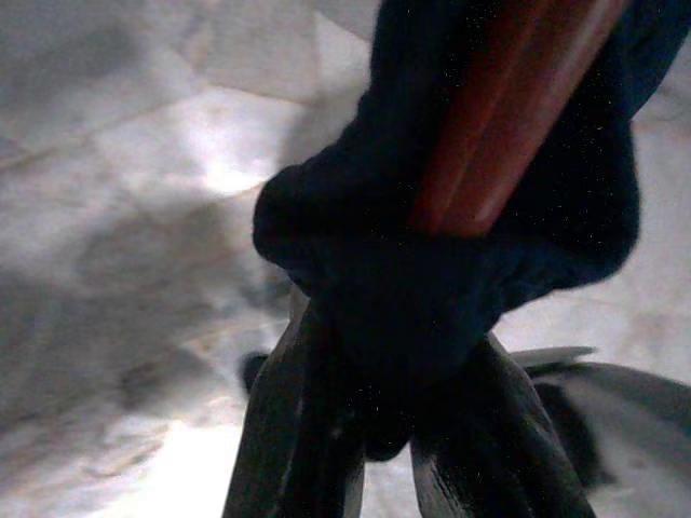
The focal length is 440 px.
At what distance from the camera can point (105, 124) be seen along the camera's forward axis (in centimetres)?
59.5

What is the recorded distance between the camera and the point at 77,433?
578 mm

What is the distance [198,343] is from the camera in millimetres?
608

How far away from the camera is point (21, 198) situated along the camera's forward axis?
572 millimetres

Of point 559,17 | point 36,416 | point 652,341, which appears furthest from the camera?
point 652,341

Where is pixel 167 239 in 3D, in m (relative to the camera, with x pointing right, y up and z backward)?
(-0.250, 0.026, -0.605)

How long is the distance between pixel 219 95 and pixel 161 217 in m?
0.193

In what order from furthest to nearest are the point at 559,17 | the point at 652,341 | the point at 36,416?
1. the point at 652,341
2. the point at 36,416
3. the point at 559,17

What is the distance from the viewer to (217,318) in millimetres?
614

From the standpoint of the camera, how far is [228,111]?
627 mm

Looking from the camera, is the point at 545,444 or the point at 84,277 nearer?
the point at 545,444

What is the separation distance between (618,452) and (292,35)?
641 millimetres

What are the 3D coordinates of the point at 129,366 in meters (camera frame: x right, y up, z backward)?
(-0.298, -0.148, -0.591)

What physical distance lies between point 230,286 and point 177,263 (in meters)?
0.078

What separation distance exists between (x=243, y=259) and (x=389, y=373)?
1.913 ft

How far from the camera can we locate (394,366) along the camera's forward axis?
0.061m

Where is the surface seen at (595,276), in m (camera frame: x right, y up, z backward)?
(0.037, -0.003, -0.065)

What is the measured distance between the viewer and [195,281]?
0.610 metres

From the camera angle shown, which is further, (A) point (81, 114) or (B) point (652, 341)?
(B) point (652, 341)

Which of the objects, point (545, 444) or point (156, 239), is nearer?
point (545, 444)

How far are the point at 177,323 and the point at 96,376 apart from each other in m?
0.124

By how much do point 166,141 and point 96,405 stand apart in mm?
371

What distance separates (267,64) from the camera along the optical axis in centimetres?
63.9
